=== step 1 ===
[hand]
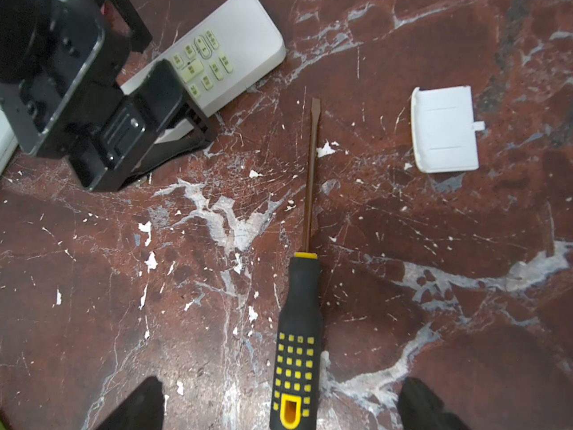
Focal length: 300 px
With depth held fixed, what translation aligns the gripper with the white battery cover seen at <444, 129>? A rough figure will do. 10 cm right, 5 cm up
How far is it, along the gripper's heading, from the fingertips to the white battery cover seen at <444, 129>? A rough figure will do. 12 cm
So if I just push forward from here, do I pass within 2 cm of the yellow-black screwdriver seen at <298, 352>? no
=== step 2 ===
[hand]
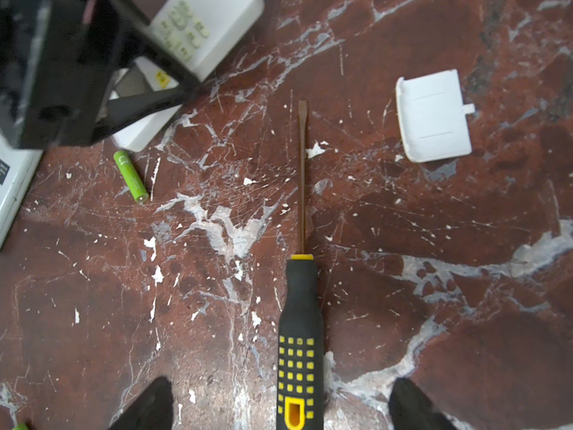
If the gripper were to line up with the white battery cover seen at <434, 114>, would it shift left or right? right
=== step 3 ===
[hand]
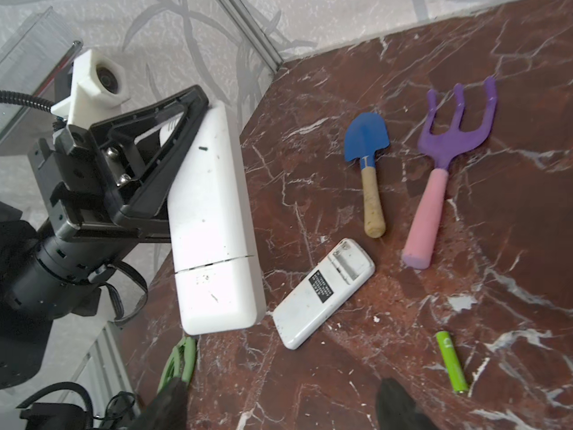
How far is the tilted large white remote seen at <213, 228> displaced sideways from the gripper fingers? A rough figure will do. 3 cm left
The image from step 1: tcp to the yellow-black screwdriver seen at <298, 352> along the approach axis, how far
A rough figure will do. 5 cm
